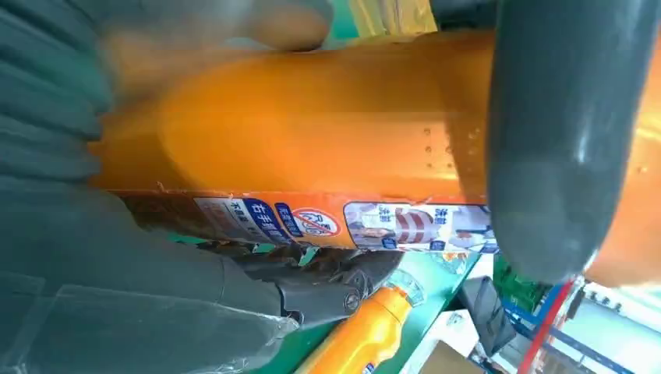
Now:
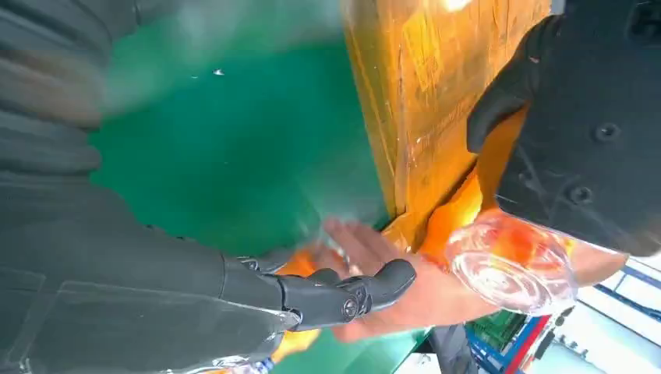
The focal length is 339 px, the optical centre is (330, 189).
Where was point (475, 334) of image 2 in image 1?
[504, 298]
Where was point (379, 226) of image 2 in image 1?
hidden
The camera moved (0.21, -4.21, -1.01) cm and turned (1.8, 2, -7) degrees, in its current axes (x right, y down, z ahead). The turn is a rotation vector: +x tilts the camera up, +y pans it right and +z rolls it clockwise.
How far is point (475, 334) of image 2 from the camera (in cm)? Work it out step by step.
Same point in image 1: (504, 298)
Lens distortion: small
Corrected for the turn = (504, 298) rotated by (-1.8, -2, 7) degrees = (476, 328)
Parallax in y = 328 - 334 = -6 px, too small to triangulate
Depth ≈ 239.3 cm
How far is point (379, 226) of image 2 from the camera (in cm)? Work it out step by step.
Same point in image 1: hidden, so can't triangulate
Depth ≈ 40.8 cm
